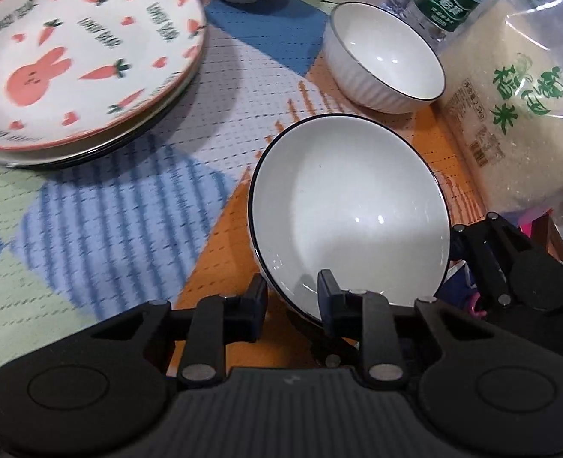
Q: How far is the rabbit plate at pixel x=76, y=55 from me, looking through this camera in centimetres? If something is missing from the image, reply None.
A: 17.1 cm.
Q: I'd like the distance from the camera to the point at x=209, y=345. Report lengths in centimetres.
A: 7.3 cm.
